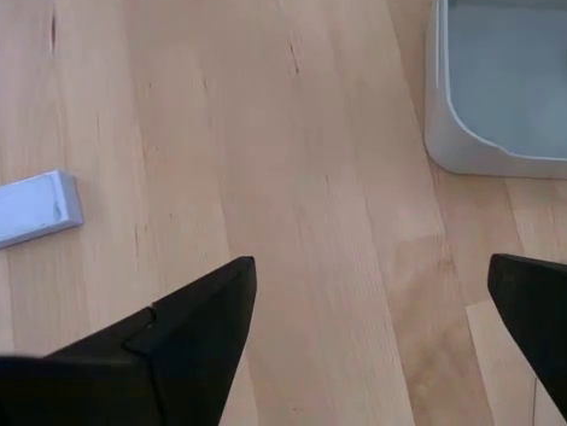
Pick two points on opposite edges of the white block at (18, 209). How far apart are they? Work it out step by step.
True size ~ 3.6 cm
Endpoints: (11, 184), (28, 240)
Apparent size = sqrt((28 - 11)**2 + (240 - 184)**2) = 59 px
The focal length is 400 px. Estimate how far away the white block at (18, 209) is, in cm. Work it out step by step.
Depth = focal length * true size / apparent size = 400 * 3.6 / 59 = 24.4 cm
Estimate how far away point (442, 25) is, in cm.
19.9
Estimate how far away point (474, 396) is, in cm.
24.2
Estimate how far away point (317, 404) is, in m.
0.24
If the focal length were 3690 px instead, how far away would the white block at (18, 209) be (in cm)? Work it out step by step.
Depth = focal length * true size / apparent size = 3690 * 3.6 / 59 = 225.2 cm
